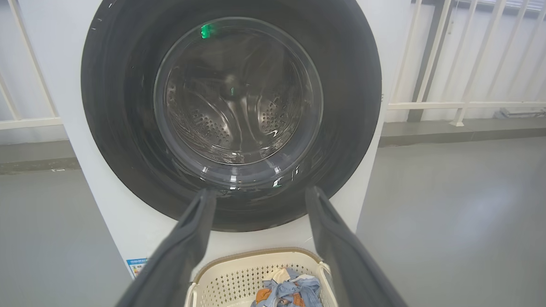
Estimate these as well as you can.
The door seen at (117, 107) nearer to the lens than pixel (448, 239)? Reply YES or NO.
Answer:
YES
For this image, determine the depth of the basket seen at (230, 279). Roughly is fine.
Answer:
Roughly 21 in
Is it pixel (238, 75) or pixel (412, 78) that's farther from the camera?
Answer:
Pixel (412, 78)
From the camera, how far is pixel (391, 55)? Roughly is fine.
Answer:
Roughly 16 in
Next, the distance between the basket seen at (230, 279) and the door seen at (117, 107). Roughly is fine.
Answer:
Roughly 17 in
